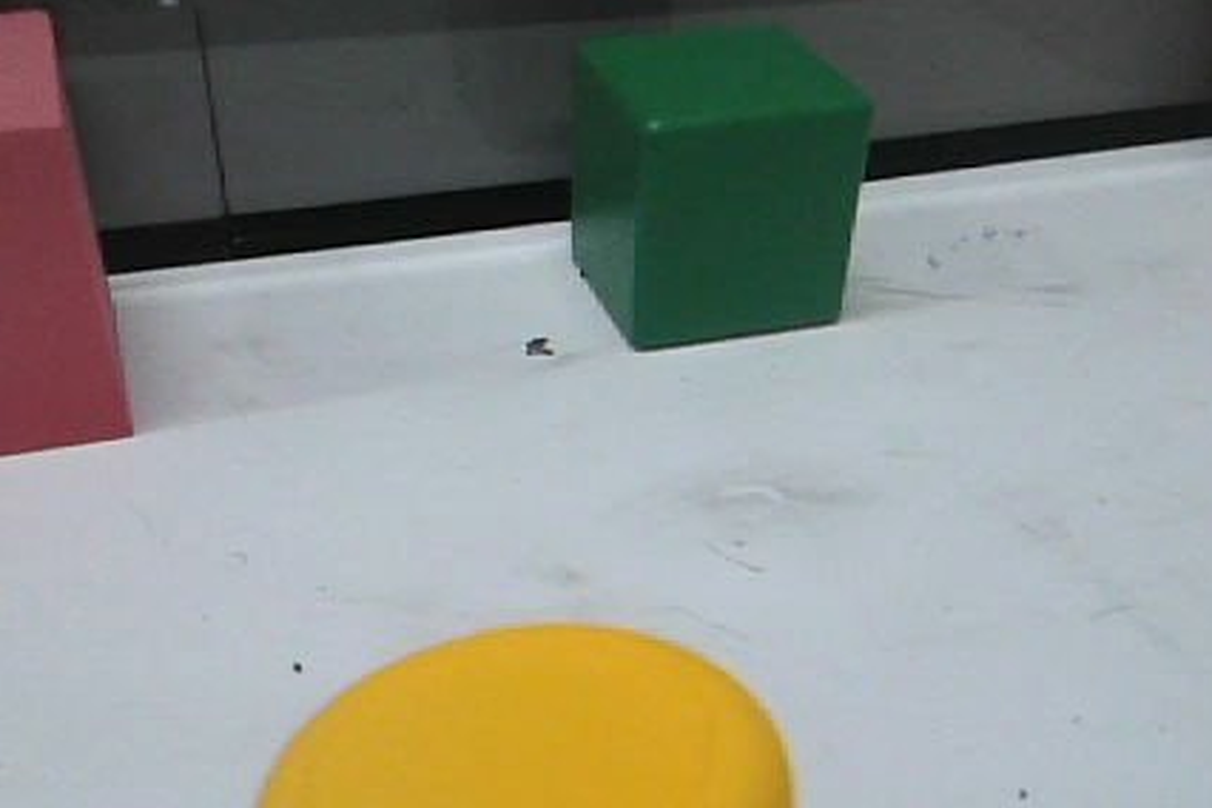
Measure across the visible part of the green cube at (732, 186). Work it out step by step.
True span ~ 6.4 cm
Endpoints: (573, 186), (857, 186)
Span in pixels = 857 - 573 = 284 px
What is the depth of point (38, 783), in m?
0.200
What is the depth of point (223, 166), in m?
0.319
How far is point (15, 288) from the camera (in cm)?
24.3
